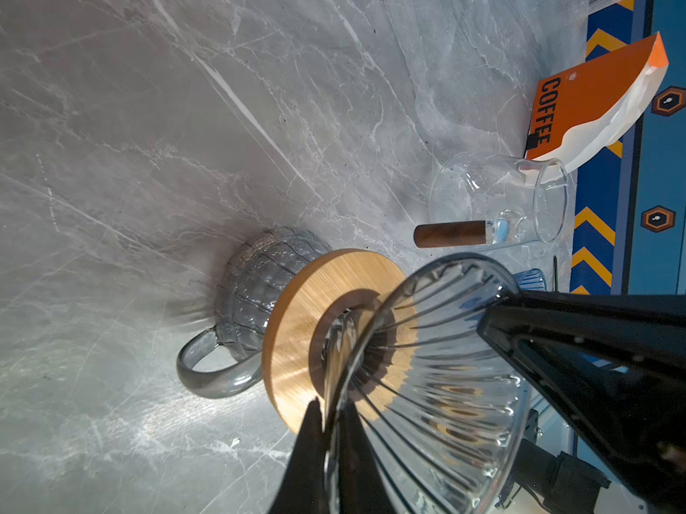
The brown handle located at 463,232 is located 21.8 cm from the end effector's fingertips.
